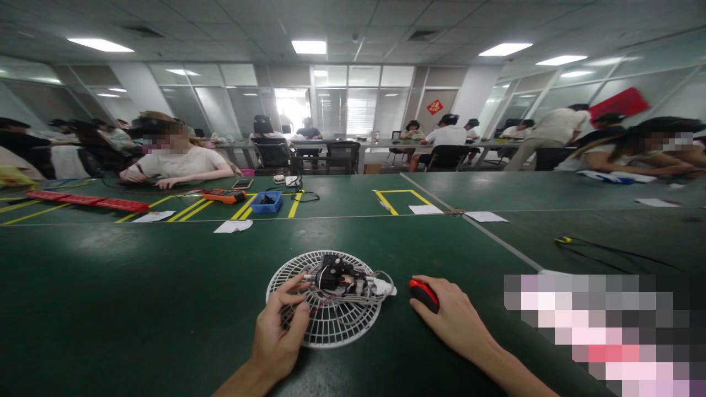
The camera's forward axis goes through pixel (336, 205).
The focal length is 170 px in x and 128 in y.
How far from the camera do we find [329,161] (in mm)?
2822

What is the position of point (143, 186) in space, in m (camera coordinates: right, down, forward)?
(-1.034, -0.137, 0.936)

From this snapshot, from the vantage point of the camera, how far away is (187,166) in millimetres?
1139

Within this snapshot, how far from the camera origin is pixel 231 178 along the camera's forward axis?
1.134 m

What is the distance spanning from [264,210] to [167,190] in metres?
0.683

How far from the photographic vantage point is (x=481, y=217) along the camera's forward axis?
617 mm

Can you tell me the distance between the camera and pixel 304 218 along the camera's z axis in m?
0.624

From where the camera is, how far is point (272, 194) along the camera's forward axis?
0.726 metres

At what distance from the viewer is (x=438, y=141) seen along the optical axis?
2.286 m

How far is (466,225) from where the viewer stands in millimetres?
566

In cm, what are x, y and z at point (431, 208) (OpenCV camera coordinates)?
(37.1, 1.8, 68.1)

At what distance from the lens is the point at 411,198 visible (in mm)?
761

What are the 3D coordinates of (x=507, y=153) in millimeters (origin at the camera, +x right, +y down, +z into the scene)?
(3347, -1338, 3407)
